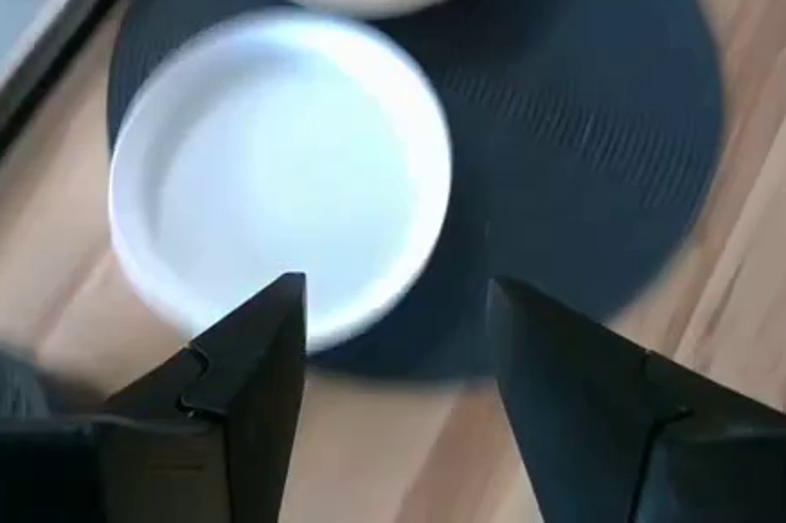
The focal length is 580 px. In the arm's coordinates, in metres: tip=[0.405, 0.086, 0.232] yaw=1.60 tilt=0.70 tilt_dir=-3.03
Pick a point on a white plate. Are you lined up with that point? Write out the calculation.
White plate: at (279, 171)
Going straight down, the gripper lands at: (405, 379)
Gap right in the picture ≈ -0.072 m
Gap up in the picture ≈ 0.120 m
Picture right, in the arm's axes = (cos(yaw), sin(yaw)) = (cos(1.60), sin(1.60)) = (-0.029, 1.000)
Picture up, in the arm's axes = (-sin(yaw), cos(yaw)) = (-1.000, -0.029)
Move = gap right * picture right + gap up * picture up = -0.072 * (-0.029, 1.000) + 0.120 * (-1.000, -0.029) = (-0.118, -0.075) m
New position = tip + move = (0.405, 0.086) + (-0.118, -0.075) = (0.287, 0.011) m
Distance to move = sqrt((-0.118)^2 + (-0.075)^2) = 0.140 m
Lined up (within 0.02 m)? 0.140 >= 0.02, so no
